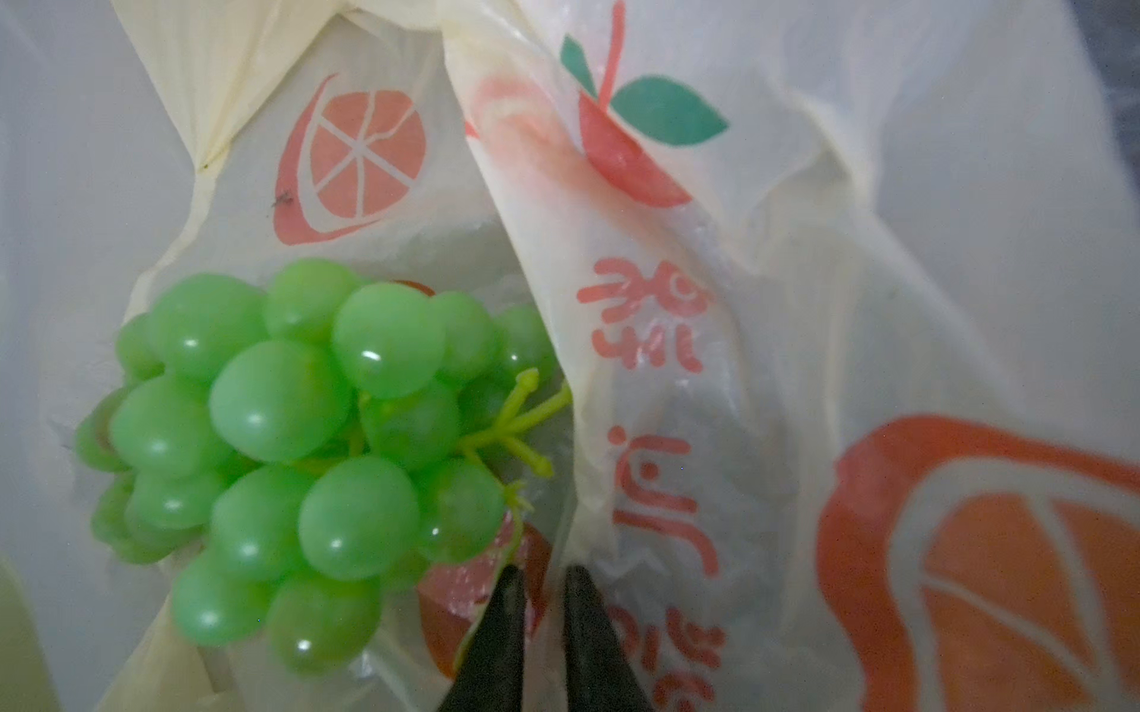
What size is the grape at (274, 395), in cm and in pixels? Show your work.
Actual size ≈ 2.3 cm
Edge pixels: (245, 350), (311, 453)
Size in pixels = √((311 - 245)² + (453 - 350)²) = 122 px
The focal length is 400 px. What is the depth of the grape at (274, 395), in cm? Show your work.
Depth = focal length · actual size / size in pixels = 400 · 2.3 / 122 = 7.5 cm
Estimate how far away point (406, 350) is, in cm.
8.1
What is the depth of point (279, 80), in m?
0.15
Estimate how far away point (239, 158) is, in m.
0.16
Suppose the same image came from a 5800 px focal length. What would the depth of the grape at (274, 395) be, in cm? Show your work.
Depth = focal length · actual size / size in pixels = 5800 · 2.3 / 122 = 109.3 cm
